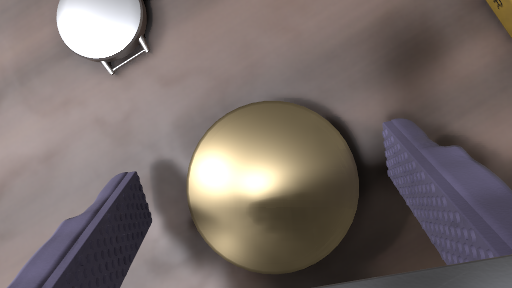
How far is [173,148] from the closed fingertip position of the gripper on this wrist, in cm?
5.3

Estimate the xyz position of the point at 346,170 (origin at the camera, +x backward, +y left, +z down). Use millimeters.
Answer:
(-176, -35, 10)

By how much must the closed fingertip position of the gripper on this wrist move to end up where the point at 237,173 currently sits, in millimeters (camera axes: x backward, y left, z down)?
(5, 10, 0)

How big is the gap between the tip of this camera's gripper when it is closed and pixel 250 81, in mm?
51

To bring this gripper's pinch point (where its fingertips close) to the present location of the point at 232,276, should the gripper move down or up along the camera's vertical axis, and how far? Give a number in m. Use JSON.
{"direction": "down", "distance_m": 0.050}

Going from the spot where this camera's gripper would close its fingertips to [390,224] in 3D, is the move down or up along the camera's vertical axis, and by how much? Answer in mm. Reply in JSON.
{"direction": "down", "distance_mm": 24}

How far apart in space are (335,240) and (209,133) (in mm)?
65

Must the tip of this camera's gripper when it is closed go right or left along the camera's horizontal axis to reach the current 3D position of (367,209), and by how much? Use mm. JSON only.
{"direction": "right", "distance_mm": 48}

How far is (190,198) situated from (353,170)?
6.6cm

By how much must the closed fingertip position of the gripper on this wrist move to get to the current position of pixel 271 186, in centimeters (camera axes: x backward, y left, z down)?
(0.6, -0.4, 0.5)

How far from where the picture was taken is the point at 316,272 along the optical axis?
0.681ft

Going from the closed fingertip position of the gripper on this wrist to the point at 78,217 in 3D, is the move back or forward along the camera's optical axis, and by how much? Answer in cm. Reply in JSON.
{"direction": "back", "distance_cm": 3.6}

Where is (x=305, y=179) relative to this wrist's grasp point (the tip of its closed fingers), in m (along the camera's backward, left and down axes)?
(0.008, -0.017, 0.002)

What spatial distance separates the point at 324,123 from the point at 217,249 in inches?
2.58

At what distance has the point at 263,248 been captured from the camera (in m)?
0.178

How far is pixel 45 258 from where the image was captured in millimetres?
127

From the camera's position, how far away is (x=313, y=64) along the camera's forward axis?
212 millimetres

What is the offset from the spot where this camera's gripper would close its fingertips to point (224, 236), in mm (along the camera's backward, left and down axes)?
(5, 15, 25)

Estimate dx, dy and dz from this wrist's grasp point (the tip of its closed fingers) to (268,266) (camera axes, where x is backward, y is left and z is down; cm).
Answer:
(0.7, -0.2, 3.6)

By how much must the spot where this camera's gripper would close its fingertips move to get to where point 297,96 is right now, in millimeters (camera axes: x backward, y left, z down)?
(-27, -17, -34)
